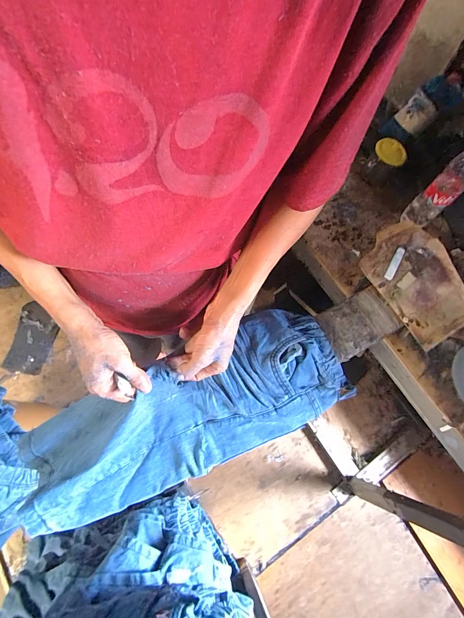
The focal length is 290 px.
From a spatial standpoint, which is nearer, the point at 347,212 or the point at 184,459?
the point at 184,459

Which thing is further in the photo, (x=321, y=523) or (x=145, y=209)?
(x=321, y=523)

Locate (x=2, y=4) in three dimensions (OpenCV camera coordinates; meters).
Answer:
(-0.113, -0.150, 0.142)

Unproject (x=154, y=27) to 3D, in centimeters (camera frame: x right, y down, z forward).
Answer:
(-4.2, -15.1, 15.4)

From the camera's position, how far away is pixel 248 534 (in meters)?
1.15

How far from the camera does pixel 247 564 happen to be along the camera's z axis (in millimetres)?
1096

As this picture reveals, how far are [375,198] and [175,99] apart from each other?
0.68 metres

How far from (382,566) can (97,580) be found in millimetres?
1153

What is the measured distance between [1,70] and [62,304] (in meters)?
0.25

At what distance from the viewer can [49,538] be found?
1041 mm

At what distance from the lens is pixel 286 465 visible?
1238 millimetres

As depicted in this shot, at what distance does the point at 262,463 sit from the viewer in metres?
1.25

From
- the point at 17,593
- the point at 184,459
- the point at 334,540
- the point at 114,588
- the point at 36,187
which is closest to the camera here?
the point at 36,187

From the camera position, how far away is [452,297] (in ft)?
1.81

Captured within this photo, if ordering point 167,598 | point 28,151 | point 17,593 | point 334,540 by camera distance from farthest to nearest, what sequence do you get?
point 334,540, point 17,593, point 167,598, point 28,151

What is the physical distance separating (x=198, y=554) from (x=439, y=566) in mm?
1081

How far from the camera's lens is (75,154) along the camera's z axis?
0.691ft

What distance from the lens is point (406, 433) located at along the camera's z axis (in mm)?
1298

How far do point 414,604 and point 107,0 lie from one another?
1.87 metres

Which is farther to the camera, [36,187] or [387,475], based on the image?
[387,475]

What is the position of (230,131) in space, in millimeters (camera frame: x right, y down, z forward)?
(-1, -134, 217)

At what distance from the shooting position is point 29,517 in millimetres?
354

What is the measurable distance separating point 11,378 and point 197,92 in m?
1.54
